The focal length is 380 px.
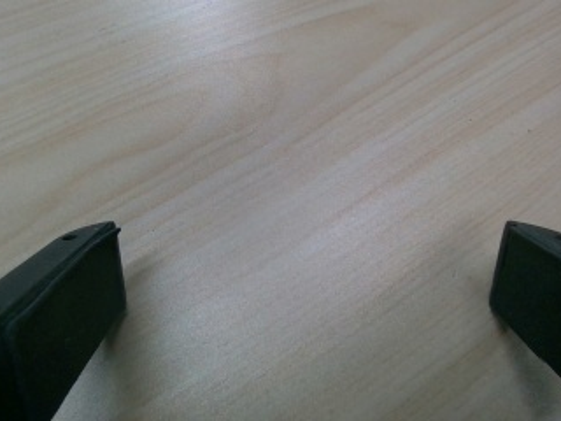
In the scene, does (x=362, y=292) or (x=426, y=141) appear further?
(x=426, y=141)

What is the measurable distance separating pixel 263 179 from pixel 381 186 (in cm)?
3.5

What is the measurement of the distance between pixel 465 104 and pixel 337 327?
8.7 centimetres

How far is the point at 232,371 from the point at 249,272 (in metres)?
0.024

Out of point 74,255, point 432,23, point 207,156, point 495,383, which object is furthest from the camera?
point 432,23

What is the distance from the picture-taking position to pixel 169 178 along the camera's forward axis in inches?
4.42

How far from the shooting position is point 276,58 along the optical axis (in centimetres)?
13.6

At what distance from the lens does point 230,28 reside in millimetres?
143

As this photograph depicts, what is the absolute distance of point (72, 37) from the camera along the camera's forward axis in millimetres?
139

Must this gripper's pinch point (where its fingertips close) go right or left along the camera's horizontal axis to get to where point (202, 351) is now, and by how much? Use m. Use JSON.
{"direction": "left", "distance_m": 0.025}

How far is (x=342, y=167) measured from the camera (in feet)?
0.380

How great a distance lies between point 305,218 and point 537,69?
10.4 centimetres

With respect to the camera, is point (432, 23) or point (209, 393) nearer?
point (209, 393)

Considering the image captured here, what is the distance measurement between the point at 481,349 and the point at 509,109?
0.081 meters

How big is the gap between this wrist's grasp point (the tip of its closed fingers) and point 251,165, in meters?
0.026

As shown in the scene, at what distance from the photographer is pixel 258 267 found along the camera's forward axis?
0.330ft

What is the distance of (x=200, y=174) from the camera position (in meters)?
0.113

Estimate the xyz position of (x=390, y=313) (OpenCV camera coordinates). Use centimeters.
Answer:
(2.7, 2.6, 9.6)

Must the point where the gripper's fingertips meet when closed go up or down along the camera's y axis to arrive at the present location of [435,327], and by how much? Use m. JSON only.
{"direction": "down", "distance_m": 0.021}

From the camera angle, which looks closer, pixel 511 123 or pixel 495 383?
pixel 495 383

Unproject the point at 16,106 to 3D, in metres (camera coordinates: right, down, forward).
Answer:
(-0.088, -0.035, 0.123)

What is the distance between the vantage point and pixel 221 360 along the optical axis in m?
0.090

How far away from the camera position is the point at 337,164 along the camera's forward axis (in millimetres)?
116

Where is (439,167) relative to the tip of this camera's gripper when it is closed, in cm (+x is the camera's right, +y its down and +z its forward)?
(4.2, -2.1, 0.3)

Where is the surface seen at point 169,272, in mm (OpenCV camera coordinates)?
(-29, 16, 99)

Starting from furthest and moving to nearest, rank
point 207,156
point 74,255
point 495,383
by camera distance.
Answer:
1. point 207,156
2. point 495,383
3. point 74,255

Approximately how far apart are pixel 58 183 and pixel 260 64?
3.04 inches
